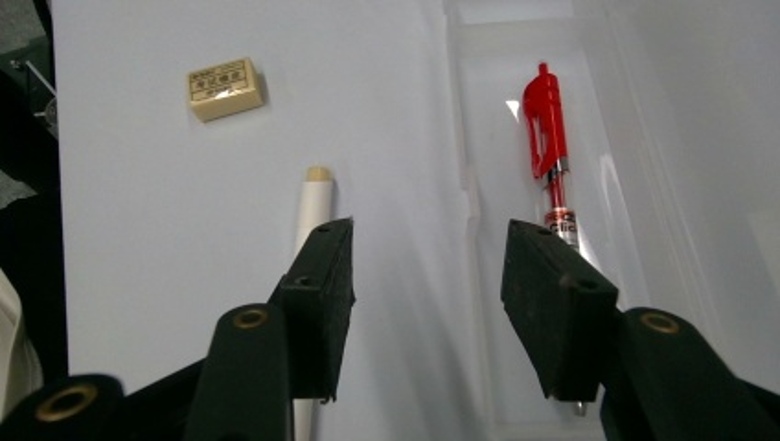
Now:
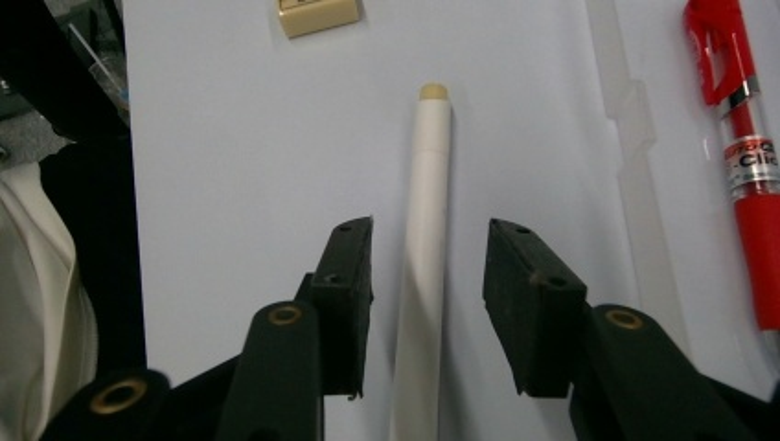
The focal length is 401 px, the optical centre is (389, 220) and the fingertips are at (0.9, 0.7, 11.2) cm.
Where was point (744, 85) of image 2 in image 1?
[557, 164]
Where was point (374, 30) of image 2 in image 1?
[276, 114]
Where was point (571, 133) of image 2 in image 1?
[432, 202]
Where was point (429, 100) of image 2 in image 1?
[314, 181]
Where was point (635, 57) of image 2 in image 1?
[484, 135]
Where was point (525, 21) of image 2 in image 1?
[401, 106]
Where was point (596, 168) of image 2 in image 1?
[450, 232]
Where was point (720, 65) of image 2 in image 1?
[544, 145]
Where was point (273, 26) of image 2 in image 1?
[189, 113]
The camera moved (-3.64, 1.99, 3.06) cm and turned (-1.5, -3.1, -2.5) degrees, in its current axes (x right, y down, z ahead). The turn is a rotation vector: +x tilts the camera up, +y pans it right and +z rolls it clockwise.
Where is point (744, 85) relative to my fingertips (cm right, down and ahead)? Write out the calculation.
In image 1: (557, 164)
Lens distortion: small
With the camera's turn undone = (557, 164) rotated by (1.5, 3.1, 2.5) degrees = (586, 160)
Parallax in x = 586 - 744 = -158 px
Pixels from centre = 586 - 389 = 197 px
Depth = (focal length * move right - pixels from centre * move ahead) / parallax = (401 * (-3.64) - 197 * 3.06) / (-158) = (-1459.64 - 602.82) / (-158) = -2062.46 / (-158) = 13.1 cm
Right of the camera = (x - centre x) * depth / focal length = (744 - 389) * 13.1 / 401 = 11.6 cm
Down from the camera = (y - centre y) * depth / focal length = (85 - 220) * 13.1 / 401 = -4.4 cm
From the fingertips = (right, down, depth) - fingertips = (11.6, -4.4, 13.1) - (0.9, 0.7, 11.2) = (10.7, -5.1, 1.9) cm
Between the fingers? no
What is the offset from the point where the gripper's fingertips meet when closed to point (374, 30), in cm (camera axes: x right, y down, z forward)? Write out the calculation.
In image 1: (276, 114)
Lens distortion: small
With the camera's turn undone = (276, 114) rotated by (1.5, 3.1, 2.5) degrees = (303, 100)
Parallax in x = 303 - 374 = -71 px
Pixels from centre = 303 - 389 = -86 px
Depth = (focal length * move right - pixels from centre * move ahead) / parallax = (401 * (-3.64) - (-86) * 3.06) / (-71) = (-1459.64 - (-263.16)) / (-71) = -1196.48 / (-71) = 16.9 cm
Right of the camera = (x - centre x) * depth / focal length = (374 - 389) * 16.9 / 401 = -0.6 cm
Down from the camera = (y - centre y) * depth / focal length = (30 - 220) * 16.9 / 401 = -8.0 cm
From the fingertips = (right, down, depth) - fingertips = (-0.6, -8.0, 16.9) - (0.9, 0.7, 11.2) = (-1.5, -8.7, 5.7) cm
Between the fingers? no
